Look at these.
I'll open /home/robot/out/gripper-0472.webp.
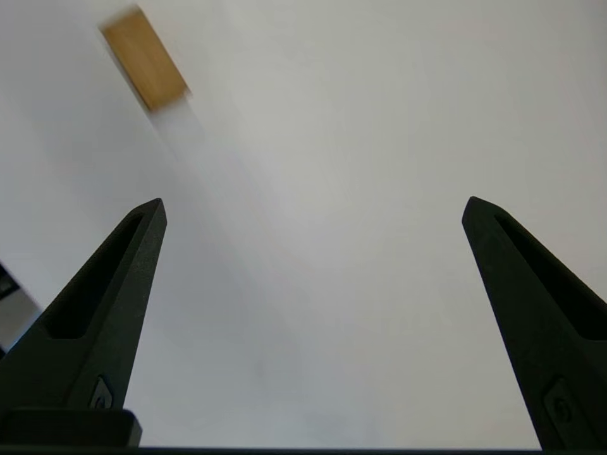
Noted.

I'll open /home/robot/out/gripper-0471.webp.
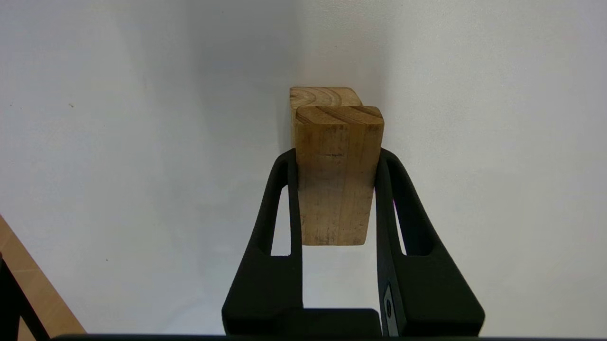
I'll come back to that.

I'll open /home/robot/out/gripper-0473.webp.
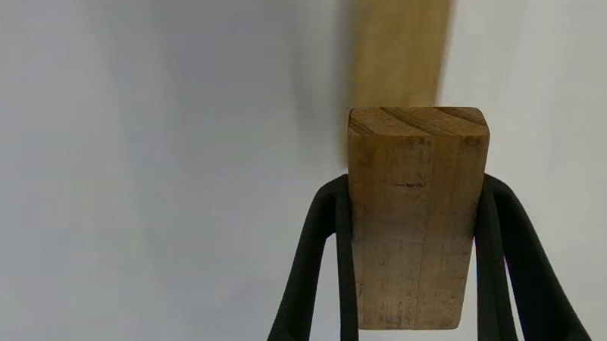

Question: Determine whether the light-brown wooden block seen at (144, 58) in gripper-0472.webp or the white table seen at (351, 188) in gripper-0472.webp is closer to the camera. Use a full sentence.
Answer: Weighing the light-brown wooden block seen at (144, 58) in gripper-0472.webp against the white table seen at (351, 188) in gripper-0472.webp for camera distance, the nearer is the light-brown wooden block.

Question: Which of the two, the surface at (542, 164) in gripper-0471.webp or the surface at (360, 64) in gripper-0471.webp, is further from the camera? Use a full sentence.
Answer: Of the surface at (542, 164) in gripper-0471.webp and the surface at (360, 64) in gripper-0471.webp, the one with the larger depth is the surface at (542, 164) in gripper-0471.webp.

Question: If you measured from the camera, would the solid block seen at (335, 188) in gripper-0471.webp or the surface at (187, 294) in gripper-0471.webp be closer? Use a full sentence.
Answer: Of the two, the solid block seen at (335, 188) in gripper-0471.webp and the surface at (187, 294) in gripper-0471.webp, the one nearest the camera is the solid block seen at (335, 188) in gripper-0471.webp.

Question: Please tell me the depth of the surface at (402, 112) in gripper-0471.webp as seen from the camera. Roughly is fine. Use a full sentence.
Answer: Along the camera's viewing axis, the surface at (402, 112) in gripper-0471.webp is 150 millimetres out.

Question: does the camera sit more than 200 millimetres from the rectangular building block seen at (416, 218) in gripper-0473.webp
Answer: no

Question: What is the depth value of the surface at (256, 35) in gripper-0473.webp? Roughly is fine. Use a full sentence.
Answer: The camera is separated from the surface at (256, 35) in gripper-0473.webp by 174 millimetres.

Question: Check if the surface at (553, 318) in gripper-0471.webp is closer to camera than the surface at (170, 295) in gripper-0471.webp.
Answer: no

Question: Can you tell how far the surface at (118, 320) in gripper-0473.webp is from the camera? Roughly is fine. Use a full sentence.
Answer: The picture puts the surface at (118, 320) in gripper-0473.webp at a depth of 217 millimetres.

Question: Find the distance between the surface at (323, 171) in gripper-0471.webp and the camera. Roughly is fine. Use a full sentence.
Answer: The picture puts the surface at (323, 171) in gripper-0471.webp at a depth of 119 millimetres.

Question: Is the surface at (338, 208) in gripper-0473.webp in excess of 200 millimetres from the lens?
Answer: no

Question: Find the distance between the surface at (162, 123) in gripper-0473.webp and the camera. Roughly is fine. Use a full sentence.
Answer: The camera sees the surface at (162, 123) in gripper-0473.webp at a depth of 185 millimetres.

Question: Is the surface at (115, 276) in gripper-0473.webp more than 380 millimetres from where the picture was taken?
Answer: no

